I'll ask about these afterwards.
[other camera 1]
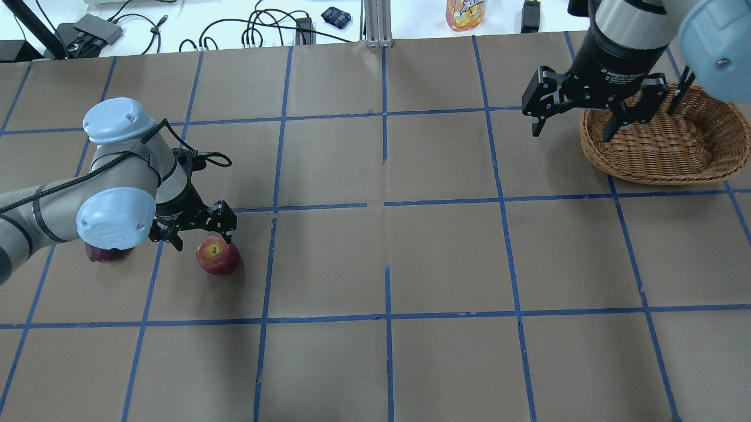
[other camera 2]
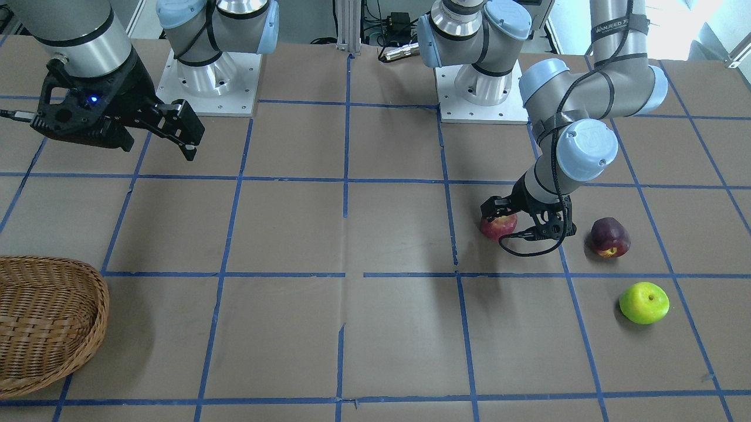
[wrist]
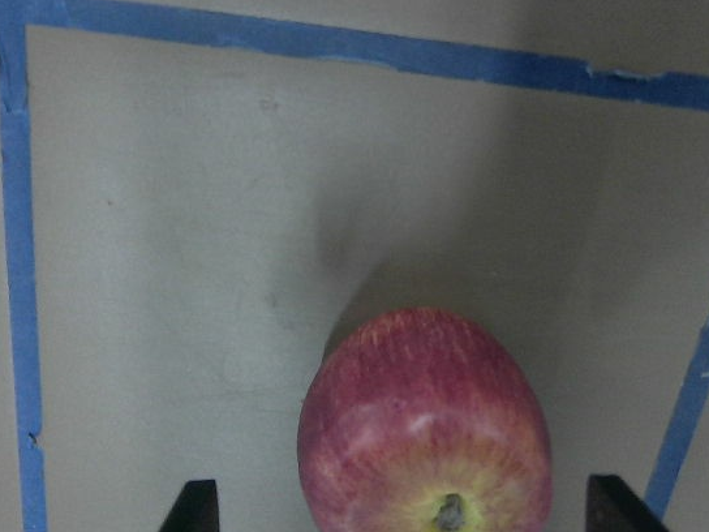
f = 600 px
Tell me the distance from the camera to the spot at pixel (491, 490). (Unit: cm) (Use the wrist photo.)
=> 15.5 cm.
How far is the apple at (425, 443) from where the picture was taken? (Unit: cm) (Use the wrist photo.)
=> 15.2 cm.
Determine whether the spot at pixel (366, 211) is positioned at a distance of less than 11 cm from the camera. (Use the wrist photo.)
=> No.
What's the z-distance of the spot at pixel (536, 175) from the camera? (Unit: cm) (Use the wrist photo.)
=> 19.1 cm.
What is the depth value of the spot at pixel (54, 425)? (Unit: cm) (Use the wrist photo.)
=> 22.9 cm.
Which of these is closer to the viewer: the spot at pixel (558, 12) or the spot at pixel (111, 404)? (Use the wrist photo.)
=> The spot at pixel (558, 12).
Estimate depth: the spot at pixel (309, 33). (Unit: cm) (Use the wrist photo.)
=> 18.0 cm.
